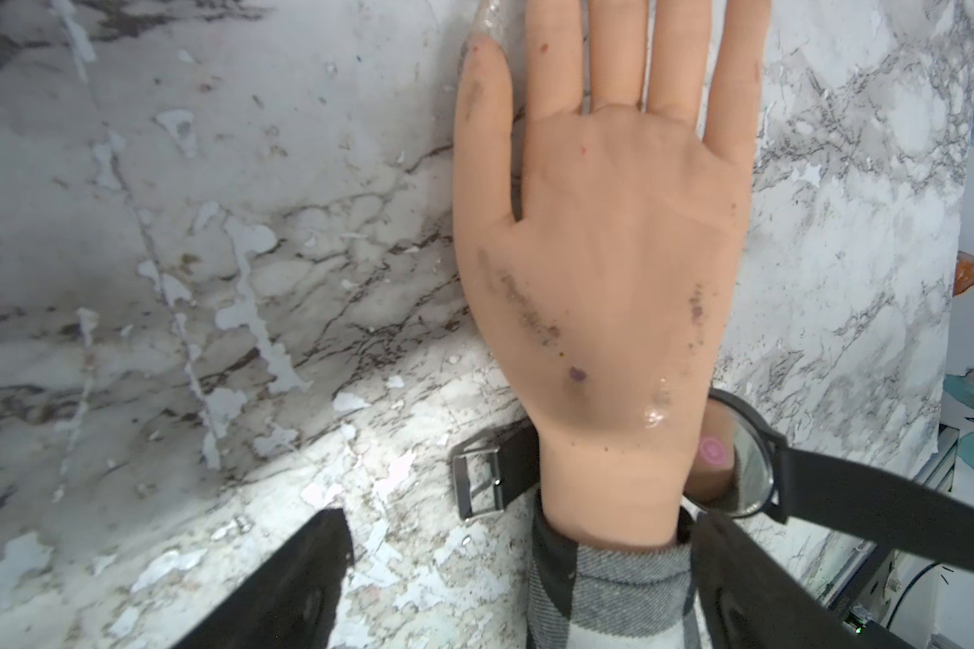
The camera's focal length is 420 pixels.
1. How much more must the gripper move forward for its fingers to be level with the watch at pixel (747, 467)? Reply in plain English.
Measured along the approach axis, the fingertips are short of the watch at pixel (747, 467) by 5.3 centimetres.
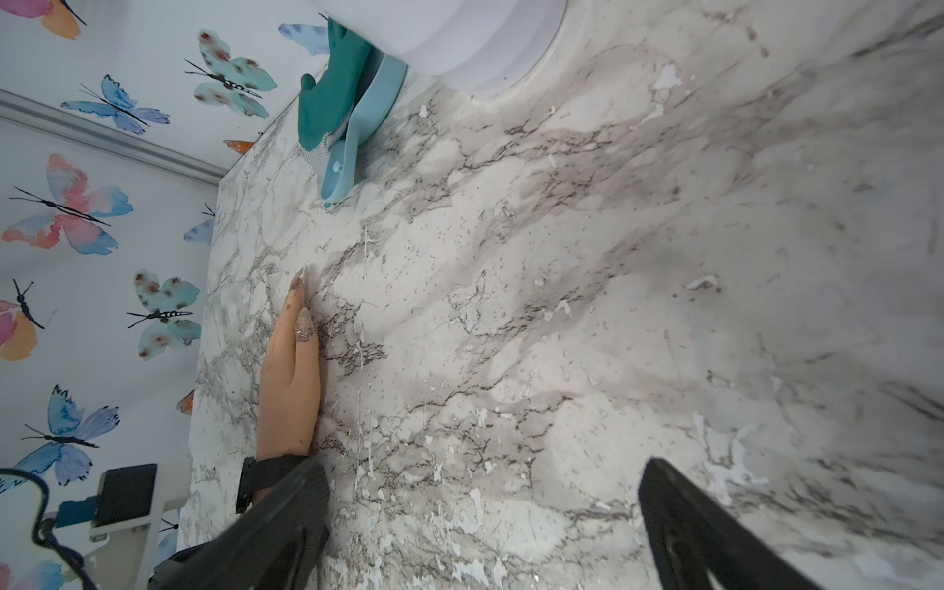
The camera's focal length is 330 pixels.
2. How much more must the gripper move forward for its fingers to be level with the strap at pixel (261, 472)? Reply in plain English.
Measured along the approach axis, the fingertips are short of the strap at pixel (261, 472) by 11.5 centimetres.
